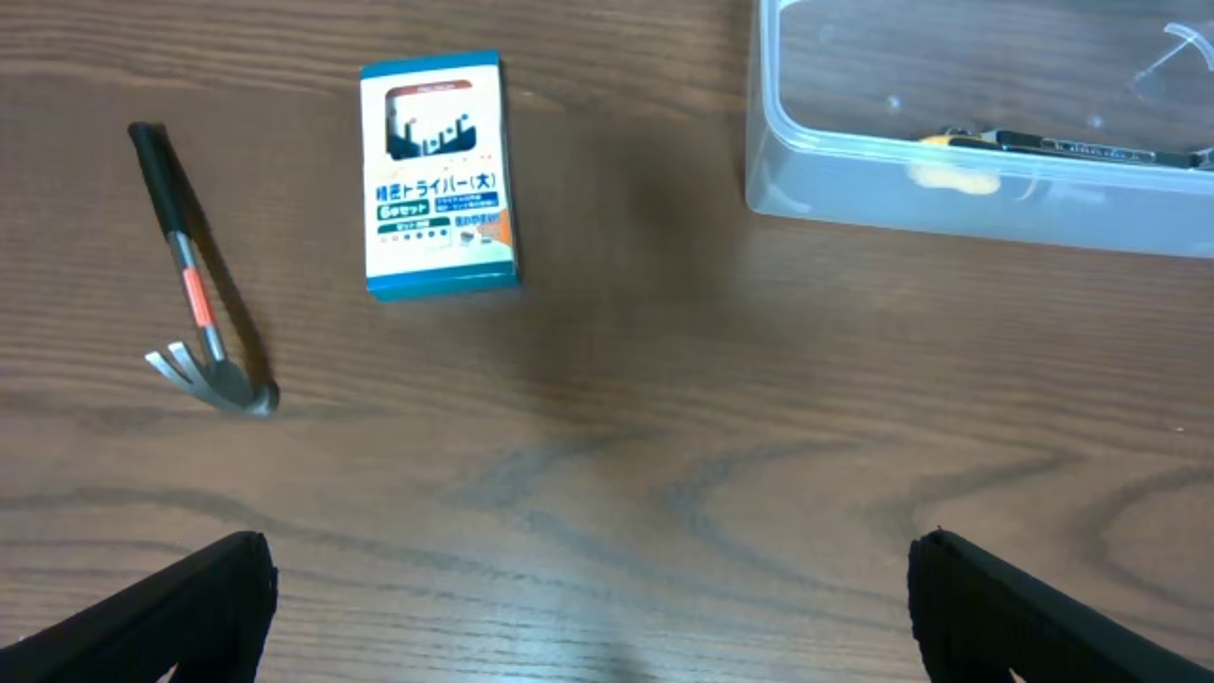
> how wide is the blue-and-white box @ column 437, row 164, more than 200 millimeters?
No
